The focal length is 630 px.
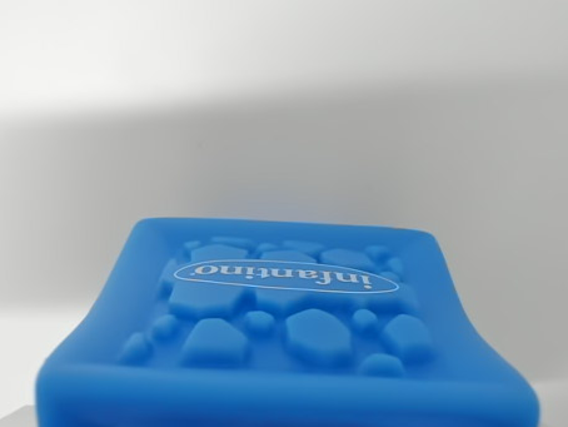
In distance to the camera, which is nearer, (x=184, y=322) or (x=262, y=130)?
(x=184, y=322)

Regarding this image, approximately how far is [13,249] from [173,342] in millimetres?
73

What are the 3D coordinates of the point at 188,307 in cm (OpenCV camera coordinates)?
(-1.2, 1.2, 8.3)

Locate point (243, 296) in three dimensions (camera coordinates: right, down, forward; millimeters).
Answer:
(-6, 11, 86)

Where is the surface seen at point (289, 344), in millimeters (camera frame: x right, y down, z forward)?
(1, 16, 77)

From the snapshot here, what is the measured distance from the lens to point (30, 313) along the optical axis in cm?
14.0

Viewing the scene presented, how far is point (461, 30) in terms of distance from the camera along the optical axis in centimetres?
12.1

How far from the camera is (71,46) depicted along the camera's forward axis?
123 mm

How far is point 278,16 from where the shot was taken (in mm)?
121

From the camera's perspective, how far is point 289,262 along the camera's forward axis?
98 millimetres

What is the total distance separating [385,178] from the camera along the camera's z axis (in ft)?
0.426

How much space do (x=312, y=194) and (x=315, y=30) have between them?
0.033 m

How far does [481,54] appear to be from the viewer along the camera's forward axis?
12.2 cm

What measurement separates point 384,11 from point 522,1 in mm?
26

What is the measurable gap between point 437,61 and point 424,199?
0.091 ft

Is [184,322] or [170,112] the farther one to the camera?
[170,112]

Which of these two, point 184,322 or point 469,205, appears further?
point 469,205

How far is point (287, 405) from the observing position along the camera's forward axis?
2.80 inches

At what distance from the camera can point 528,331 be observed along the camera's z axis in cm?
13.9

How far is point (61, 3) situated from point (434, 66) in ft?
0.238
